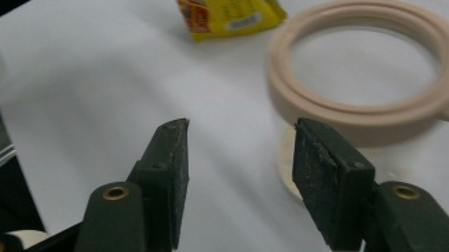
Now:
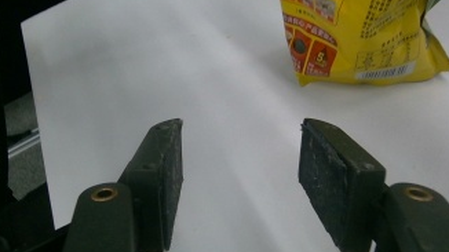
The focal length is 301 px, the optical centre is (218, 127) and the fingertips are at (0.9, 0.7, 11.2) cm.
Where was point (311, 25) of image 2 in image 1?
out of view
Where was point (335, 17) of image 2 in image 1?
out of view
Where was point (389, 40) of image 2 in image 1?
out of view
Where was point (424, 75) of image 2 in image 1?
[272, 22]
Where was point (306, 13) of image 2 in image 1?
out of view
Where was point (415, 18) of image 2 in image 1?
out of view
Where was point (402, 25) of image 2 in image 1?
out of view
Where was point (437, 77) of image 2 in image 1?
[281, 23]
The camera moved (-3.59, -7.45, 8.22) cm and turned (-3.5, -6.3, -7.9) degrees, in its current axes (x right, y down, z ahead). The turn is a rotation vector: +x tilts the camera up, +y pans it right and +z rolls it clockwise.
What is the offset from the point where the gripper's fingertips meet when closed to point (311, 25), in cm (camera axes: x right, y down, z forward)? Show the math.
Match in image 1: out of view, so can't triangulate
Estimated depth: about 18.3 cm
Right of the camera = (x - centre x) * depth / focal length = (311 - 218) * 18.3 / 301 = 5.7 cm
Down from the camera = (y - centre y) * depth / focal length = (25 - 127) * 18.3 / 301 = -6.2 cm
From the fingertips = (right, down, depth) - fingertips = (5.7, -6.2, 18.3) - (0.9, 0.7, 11.2) = (4.8, -6.9, 7.1) cm
Between the fingers? no
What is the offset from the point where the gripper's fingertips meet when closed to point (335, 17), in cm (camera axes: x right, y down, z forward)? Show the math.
Match in image 1: out of view, so can't triangulate
Estimated depth: about 16.1 cm
Right of the camera = (x - centre x) * depth / focal length = (335 - 218) * 16.1 / 301 = 6.3 cm
Down from the camera = (y - centre y) * depth / focal length = (17 - 127) * 16.1 / 301 = -5.9 cm
From the fingertips = (right, down, depth) - fingertips = (6.3, -5.9, 16.1) - (0.9, 0.7, 11.2) = (5.4, -6.6, 4.9) cm
Between the fingers? no
